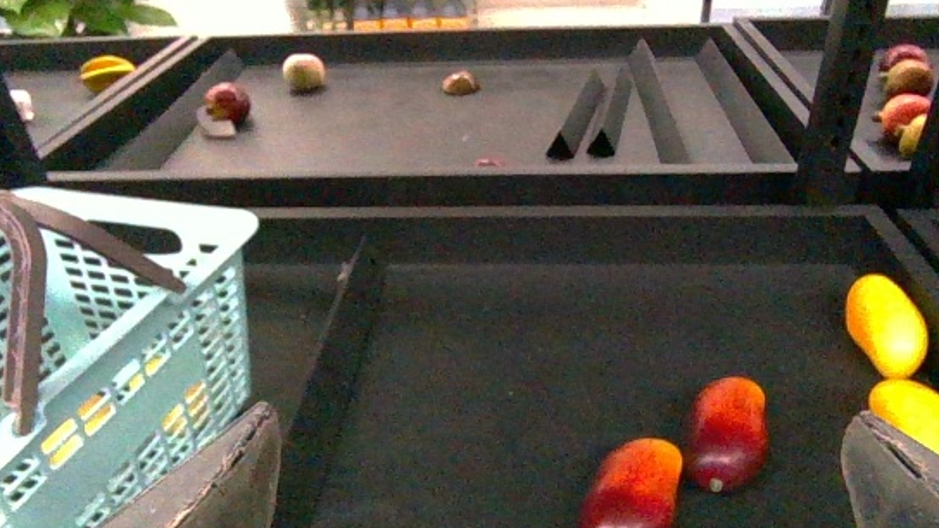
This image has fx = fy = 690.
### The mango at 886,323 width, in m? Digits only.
0.066

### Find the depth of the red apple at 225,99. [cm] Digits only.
126.6

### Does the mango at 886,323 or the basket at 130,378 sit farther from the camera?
mango

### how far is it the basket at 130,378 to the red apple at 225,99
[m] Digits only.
0.933

